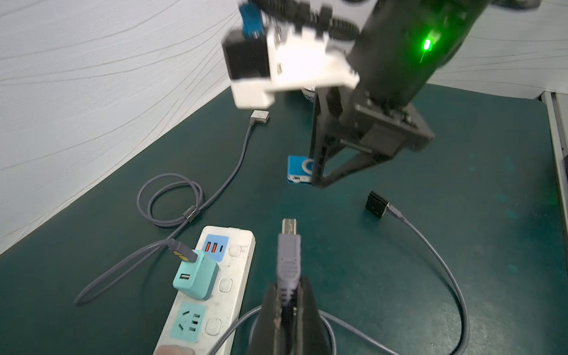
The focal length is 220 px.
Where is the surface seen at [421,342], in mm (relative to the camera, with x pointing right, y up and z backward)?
(152, -171, -246)

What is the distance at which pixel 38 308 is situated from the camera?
29.7cm

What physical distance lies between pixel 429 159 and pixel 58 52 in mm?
665

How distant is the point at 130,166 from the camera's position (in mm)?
463

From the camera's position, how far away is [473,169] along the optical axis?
0.384 meters

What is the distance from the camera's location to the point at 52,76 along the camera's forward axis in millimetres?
345

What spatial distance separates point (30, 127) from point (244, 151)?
1.164 ft

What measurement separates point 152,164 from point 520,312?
618mm

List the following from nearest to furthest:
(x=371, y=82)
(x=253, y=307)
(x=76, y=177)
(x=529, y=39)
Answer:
(x=371, y=82) < (x=253, y=307) < (x=76, y=177) < (x=529, y=39)

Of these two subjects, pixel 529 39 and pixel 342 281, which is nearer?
pixel 342 281

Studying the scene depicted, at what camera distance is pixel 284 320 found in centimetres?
8.5

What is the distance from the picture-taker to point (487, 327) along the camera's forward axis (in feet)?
0.820

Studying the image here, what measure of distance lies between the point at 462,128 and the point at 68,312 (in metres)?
0.730

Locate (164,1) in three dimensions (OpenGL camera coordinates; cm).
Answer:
(-25.5, 35.0, -44.6)

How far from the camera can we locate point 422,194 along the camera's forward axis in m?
0.363

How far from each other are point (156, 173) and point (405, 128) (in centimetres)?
46.0

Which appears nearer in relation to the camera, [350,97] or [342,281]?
[350,97]

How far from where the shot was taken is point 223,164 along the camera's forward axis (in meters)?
0.444

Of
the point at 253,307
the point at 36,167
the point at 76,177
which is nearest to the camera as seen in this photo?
the point at 253,307

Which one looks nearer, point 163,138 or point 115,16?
point 115,16

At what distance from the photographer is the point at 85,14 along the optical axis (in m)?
0.353

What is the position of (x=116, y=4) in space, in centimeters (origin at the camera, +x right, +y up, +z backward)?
(-30.8, 29.8, -38.3)

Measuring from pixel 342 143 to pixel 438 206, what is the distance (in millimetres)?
272
